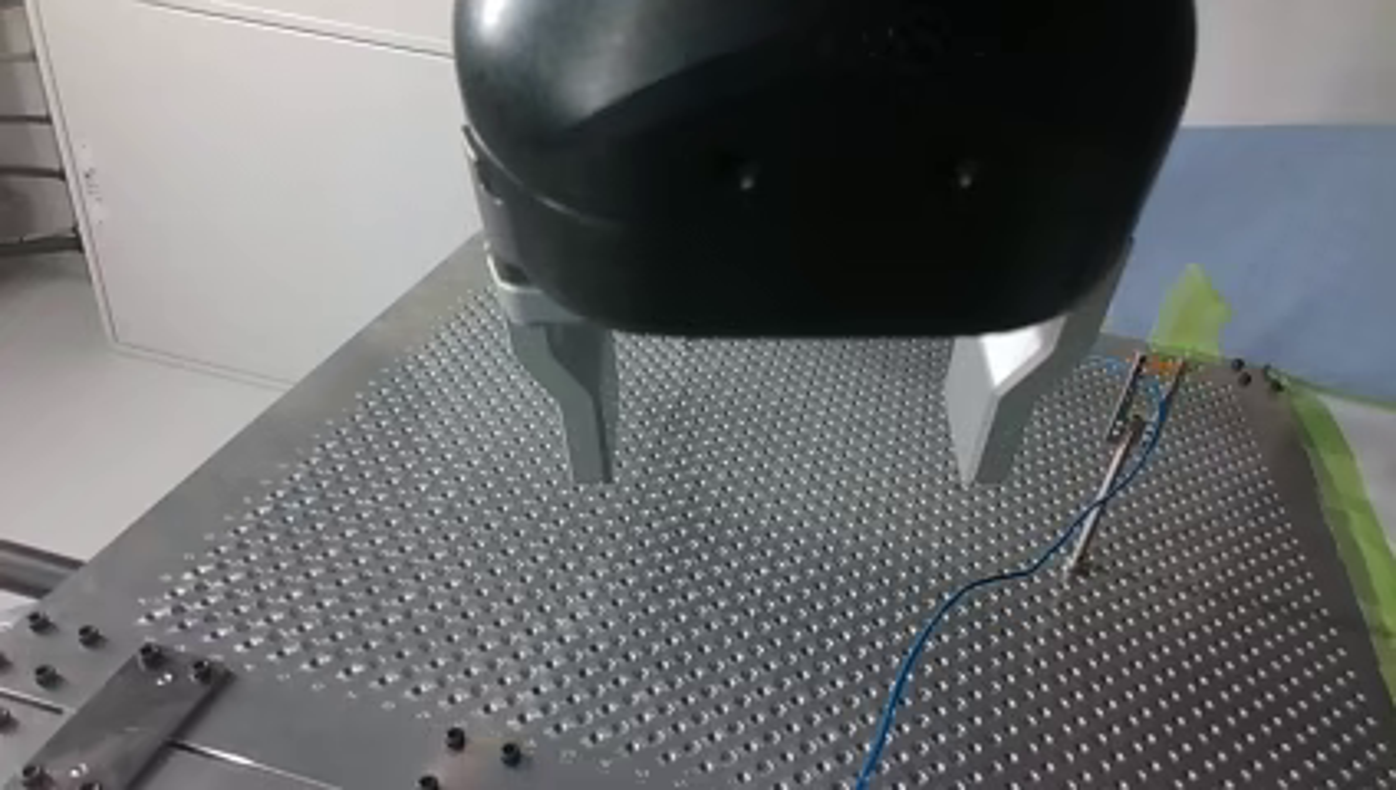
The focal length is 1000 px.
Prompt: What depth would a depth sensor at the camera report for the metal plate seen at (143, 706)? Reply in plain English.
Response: Its depth is about 50.5 cm.

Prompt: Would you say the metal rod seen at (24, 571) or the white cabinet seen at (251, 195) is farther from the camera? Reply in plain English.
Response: The white cabinet is further away.

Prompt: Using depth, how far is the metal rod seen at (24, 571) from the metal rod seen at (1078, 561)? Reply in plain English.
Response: ~67.9 cm

